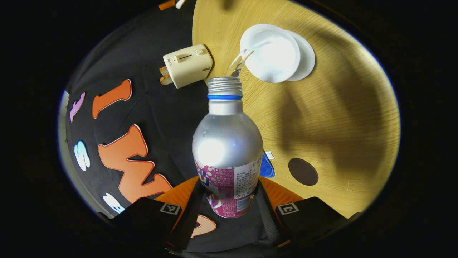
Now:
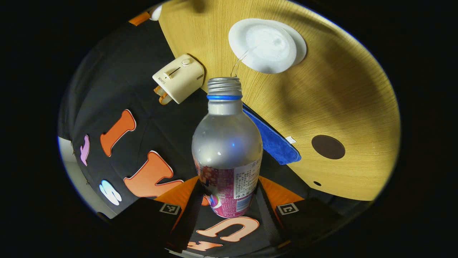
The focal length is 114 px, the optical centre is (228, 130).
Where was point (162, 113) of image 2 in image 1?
[158, 92]
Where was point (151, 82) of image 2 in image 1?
[160, 61]
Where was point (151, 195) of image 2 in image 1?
[118, 169]
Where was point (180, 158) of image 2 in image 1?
[159, 139]
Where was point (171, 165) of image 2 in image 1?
[148, 144]
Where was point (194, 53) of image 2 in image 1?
[210, 46]
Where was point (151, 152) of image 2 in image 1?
[134, 125]
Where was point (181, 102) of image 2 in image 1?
[180, 87]
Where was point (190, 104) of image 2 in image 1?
[186, 90]
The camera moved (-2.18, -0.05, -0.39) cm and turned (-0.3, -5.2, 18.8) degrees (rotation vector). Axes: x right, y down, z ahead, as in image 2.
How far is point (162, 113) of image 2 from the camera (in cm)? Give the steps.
Same point in image 1: (158, 92)
Lens distortion: too large to triangulate
Depth by eye ≈ 49.6 cm
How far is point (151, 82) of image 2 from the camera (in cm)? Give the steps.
Same point in image 1: (160, 61)
Lens distortion: too large to triangulate
Depth by eye ≈ 54.1 cm
